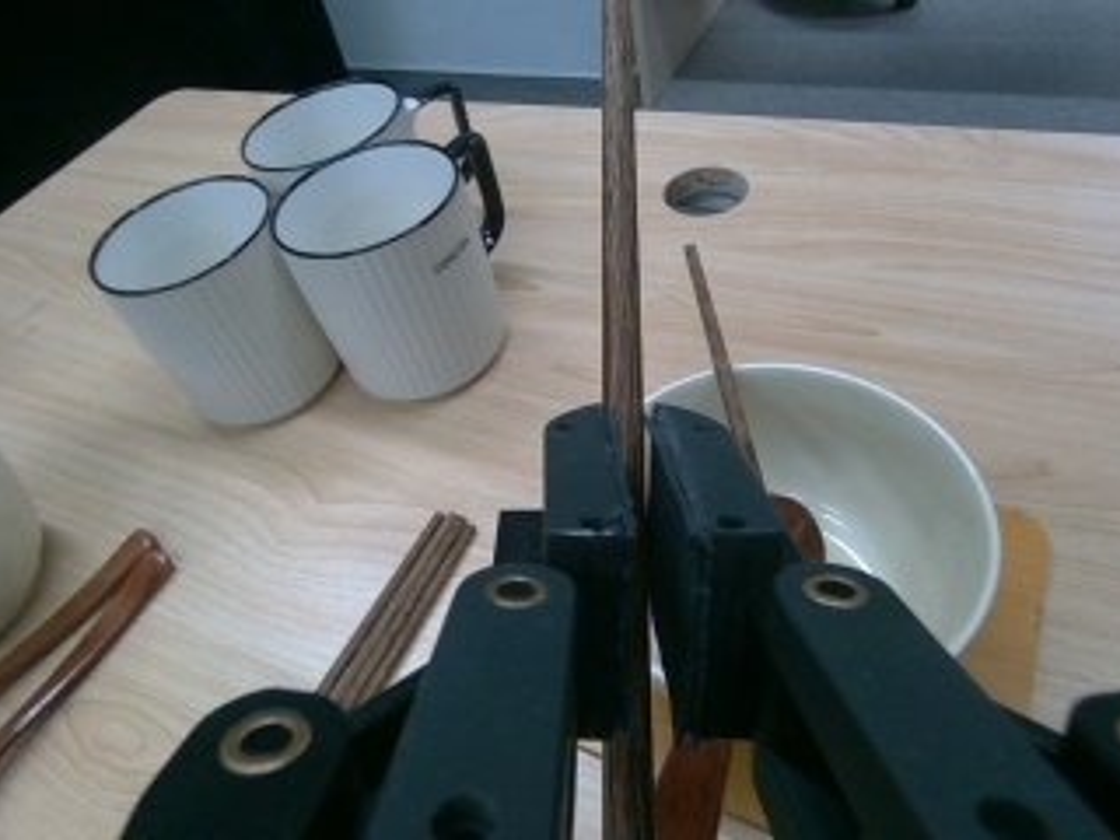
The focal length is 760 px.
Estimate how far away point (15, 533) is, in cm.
32.0
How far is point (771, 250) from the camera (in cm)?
40.4
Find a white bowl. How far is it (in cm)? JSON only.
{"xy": [859, 456], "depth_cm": 26.1}
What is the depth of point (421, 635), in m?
0.296
